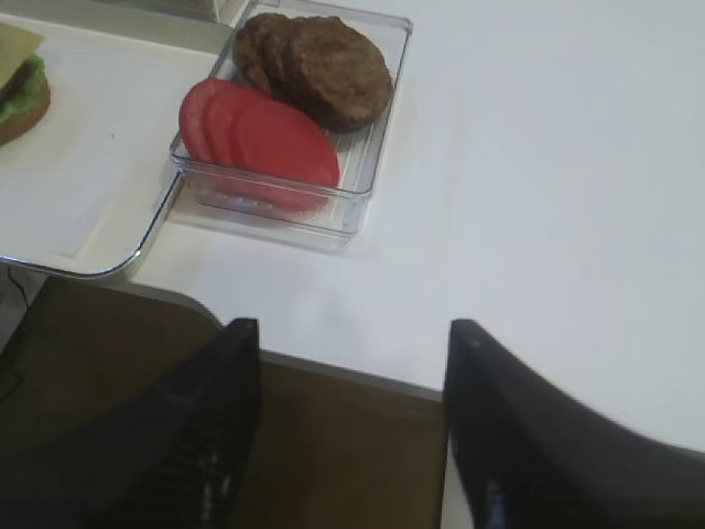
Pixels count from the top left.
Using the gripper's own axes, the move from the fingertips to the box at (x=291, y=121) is 2 inches left, 0 inches up and 11 inches forward.
